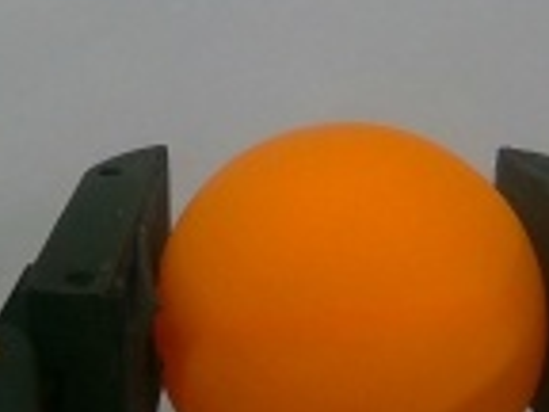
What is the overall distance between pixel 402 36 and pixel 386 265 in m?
0.118

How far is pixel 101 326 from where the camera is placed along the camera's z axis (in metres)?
0.075

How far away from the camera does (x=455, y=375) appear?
0.080 metres

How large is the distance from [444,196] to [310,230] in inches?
0.59

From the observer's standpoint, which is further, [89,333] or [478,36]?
[478,36]

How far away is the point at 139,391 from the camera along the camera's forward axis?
0.083m

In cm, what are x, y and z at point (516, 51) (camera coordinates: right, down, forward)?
(5.5, -3.5, 19.1)

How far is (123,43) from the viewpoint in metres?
0.178

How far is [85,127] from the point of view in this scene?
166mm

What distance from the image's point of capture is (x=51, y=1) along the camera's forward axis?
0.181 metres

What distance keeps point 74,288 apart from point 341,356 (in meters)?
0.026

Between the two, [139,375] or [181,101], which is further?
[181,101]

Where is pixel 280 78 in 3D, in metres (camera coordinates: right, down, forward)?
(0.001, -0.028, 0.178)

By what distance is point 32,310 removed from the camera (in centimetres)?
7.6

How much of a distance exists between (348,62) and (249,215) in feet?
0.344

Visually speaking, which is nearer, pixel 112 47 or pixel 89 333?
pixel 89 333

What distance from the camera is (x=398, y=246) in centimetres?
8.1

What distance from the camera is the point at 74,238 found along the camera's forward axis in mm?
85

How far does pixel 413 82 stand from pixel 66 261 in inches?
4.66

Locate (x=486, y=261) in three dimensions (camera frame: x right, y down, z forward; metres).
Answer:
(0.021, 0.006, 0.084)

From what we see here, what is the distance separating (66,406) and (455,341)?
0.038 m
